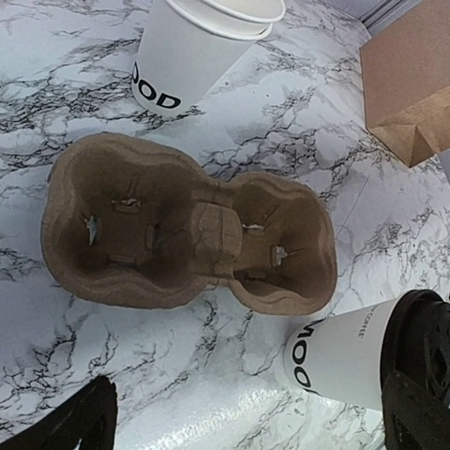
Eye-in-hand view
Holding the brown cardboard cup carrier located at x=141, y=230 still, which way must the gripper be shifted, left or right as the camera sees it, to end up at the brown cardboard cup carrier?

Left.

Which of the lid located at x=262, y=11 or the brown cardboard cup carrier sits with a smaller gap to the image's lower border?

The brown cardboard cup carrier.

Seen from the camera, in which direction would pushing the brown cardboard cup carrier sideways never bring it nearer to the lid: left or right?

Left.

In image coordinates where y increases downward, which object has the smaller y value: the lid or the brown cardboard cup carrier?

The lid.

